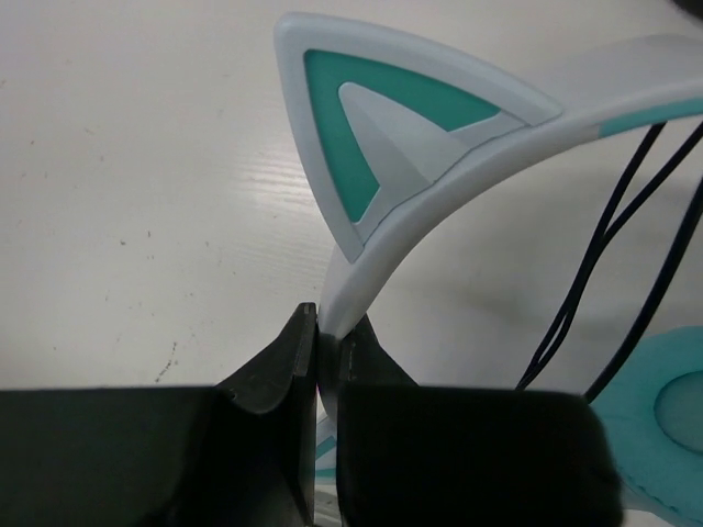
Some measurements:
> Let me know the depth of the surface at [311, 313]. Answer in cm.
13.0 cm
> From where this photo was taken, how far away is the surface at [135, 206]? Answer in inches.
13.3 in
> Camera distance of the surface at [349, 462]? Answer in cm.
3.1 cm
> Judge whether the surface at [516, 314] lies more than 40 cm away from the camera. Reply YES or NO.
NO
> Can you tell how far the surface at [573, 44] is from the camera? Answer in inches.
10.2 in
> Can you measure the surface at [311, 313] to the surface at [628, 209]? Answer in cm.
22.9 cm
